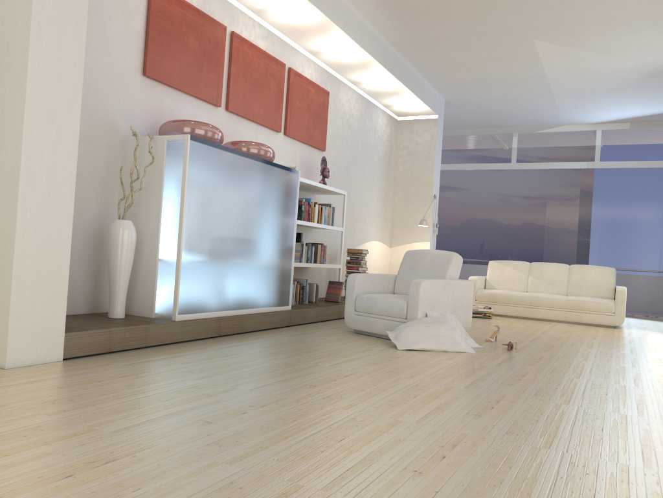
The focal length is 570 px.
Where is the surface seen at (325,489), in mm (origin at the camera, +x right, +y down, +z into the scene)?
(-17, 734, 1753)

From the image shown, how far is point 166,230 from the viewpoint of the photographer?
4.35 m

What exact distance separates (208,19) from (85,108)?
1712 mm

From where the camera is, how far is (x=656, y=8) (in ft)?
20.0

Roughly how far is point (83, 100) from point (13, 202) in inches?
56.5

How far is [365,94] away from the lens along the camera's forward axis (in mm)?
8737

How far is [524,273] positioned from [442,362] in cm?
533

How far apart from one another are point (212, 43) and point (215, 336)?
9.13 feet

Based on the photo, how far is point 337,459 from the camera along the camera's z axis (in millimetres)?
2027

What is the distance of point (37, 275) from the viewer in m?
3.20

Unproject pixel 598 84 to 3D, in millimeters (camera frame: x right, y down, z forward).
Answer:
(4035, -2480, 8674)

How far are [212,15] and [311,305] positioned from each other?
314 cm

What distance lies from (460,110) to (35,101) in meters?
8.66

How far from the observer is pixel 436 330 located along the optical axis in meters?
4.81

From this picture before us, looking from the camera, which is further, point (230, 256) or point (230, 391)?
point (230, 256)

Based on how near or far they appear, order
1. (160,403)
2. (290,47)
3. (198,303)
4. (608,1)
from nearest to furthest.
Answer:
(160,403), (198,303), (608,1), (290,47)

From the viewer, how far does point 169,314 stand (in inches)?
169

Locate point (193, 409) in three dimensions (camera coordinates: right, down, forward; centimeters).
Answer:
(-61, 71, 254)

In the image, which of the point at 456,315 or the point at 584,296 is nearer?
the point at 456,315

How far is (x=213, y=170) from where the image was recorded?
456 centimetres

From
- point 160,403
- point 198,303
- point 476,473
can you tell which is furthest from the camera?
point 198,303

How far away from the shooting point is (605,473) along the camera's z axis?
6.76 ft

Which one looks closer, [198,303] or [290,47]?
[198,303]
